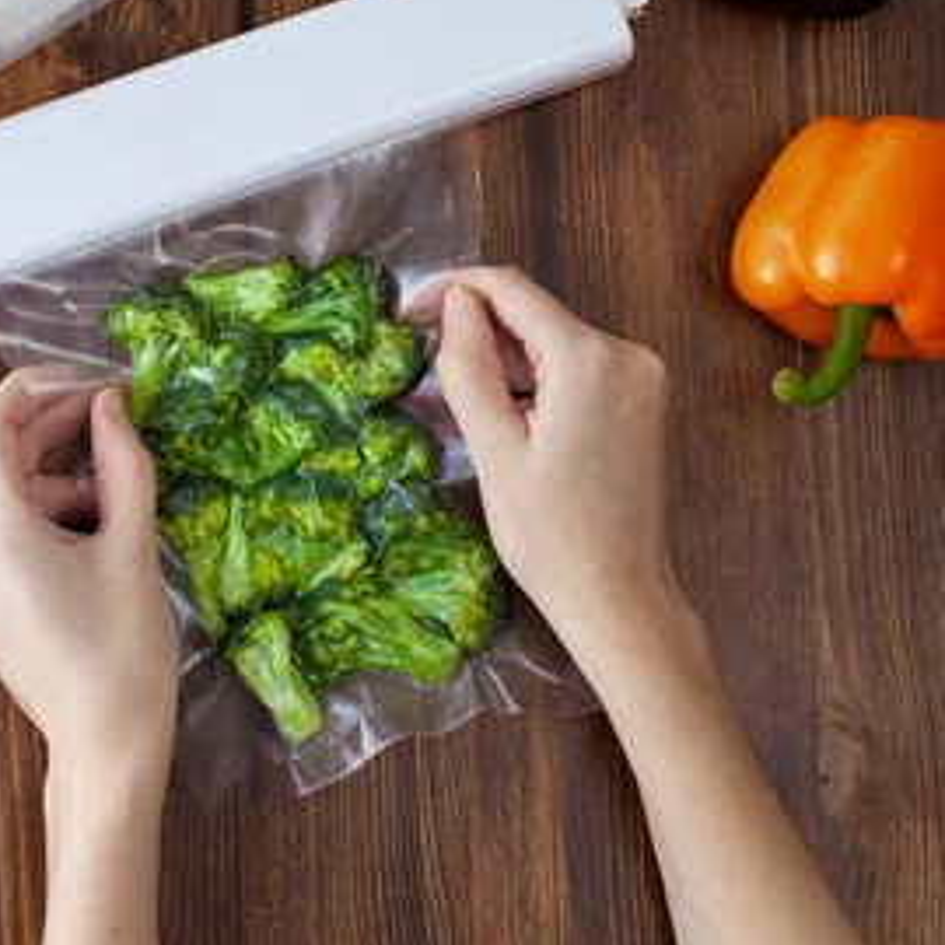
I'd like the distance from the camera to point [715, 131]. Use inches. Looks like 47.6 inches.
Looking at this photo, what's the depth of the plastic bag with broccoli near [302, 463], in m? I'd estimate 1.175 meters.
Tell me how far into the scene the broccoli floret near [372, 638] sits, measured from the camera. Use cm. 117.1 centimeters or so.
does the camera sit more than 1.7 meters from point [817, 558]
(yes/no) No.
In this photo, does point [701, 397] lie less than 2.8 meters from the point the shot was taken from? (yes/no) Yes.
